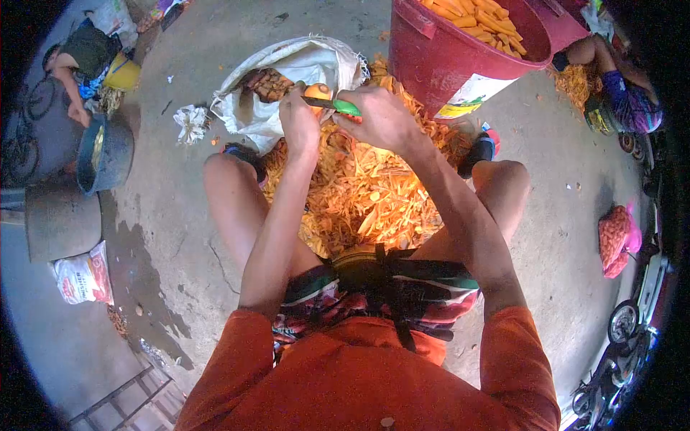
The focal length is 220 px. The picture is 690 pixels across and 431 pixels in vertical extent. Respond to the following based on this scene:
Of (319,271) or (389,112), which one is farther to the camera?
(319,271)

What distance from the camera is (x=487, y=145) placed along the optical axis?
2.338 feet

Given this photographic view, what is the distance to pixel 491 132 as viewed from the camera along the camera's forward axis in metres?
0.734

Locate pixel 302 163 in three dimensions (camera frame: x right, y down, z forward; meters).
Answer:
(-0.049, -0.073, 0.303)

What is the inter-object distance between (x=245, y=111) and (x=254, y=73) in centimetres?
17.8

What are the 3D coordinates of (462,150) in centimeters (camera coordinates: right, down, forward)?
(49.8, -25.9, 75.1)

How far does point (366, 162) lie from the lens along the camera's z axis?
2.002 feet

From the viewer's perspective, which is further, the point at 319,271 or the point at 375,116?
the point at 319,271

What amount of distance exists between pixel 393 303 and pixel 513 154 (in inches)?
33.61

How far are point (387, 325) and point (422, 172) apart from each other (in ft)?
0.929

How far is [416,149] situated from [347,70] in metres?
0.315

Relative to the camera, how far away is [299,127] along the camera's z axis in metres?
0.287

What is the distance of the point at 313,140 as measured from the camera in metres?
0.295

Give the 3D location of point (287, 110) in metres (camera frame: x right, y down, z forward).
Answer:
(-0.072, -0.153, 0.292)

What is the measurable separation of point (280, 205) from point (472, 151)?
80.7 cm

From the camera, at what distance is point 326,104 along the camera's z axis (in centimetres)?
30.4

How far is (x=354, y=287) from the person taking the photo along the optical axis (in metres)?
0.452

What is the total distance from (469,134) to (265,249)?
0.871m

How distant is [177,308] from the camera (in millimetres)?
945

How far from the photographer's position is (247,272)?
0.306 m
